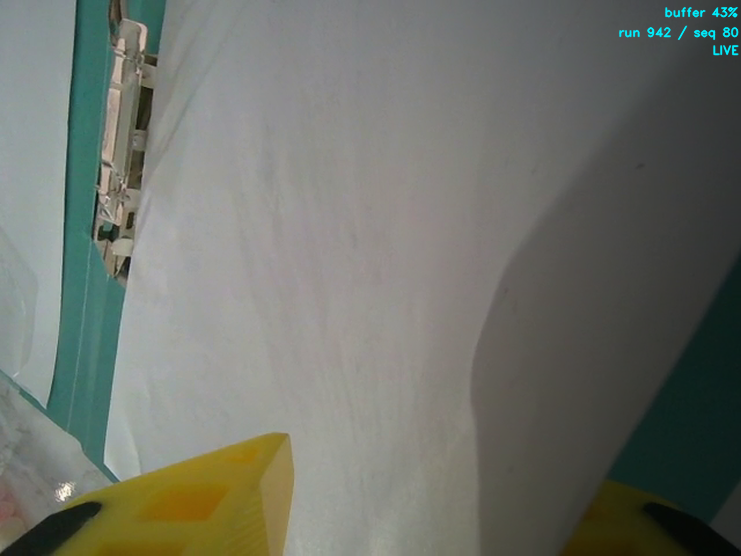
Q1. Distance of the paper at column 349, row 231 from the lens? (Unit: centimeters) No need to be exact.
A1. The distance between the lens and the paper at column 349, row 231 is 15 cm.

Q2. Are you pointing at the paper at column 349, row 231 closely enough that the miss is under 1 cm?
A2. No.

